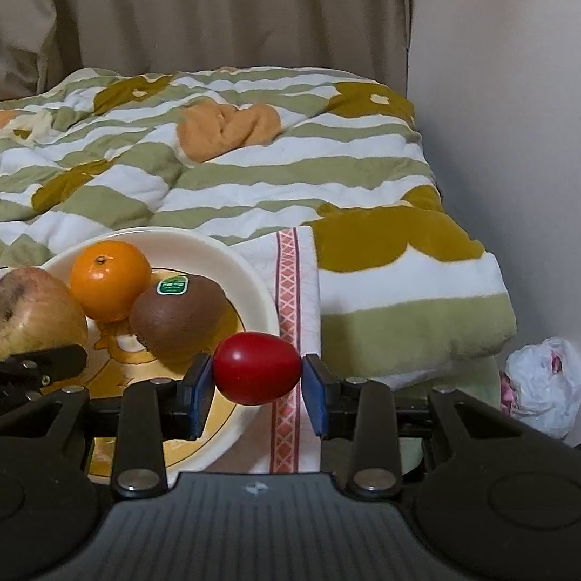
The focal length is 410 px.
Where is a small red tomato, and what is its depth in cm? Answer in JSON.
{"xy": [258, 367], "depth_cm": 13.1}
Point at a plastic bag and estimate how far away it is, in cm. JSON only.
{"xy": [544, 378], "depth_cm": 46.7}
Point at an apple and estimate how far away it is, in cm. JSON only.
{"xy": [31, 322], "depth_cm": 19.7}
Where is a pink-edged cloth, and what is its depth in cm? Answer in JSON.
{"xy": [293, 281], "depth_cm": 29.6}
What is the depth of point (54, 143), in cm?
88.7
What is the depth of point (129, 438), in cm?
7.2
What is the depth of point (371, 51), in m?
1.168
